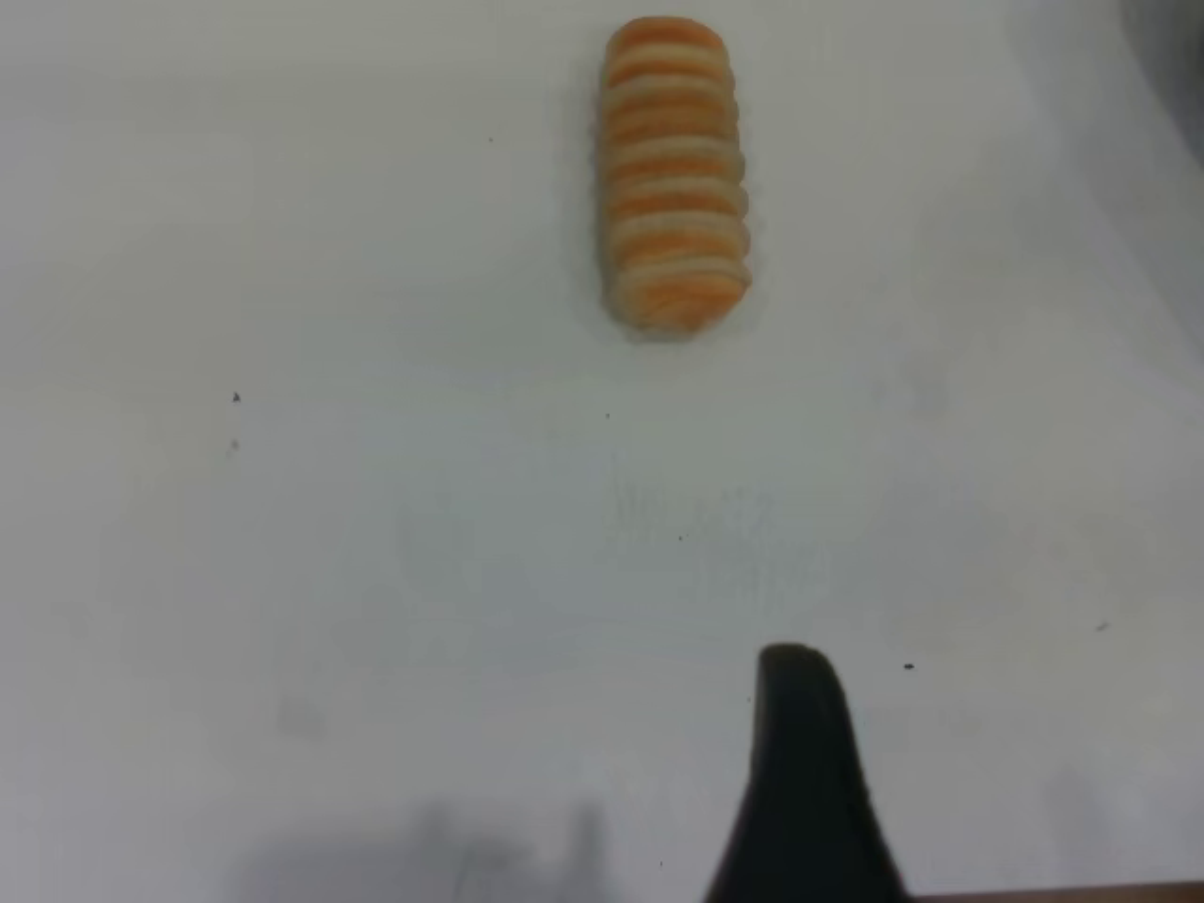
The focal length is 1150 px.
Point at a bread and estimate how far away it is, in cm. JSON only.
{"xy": [670, 164], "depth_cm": 48.8}
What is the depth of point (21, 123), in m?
0.502
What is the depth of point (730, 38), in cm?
55.8
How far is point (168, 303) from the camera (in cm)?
48.7
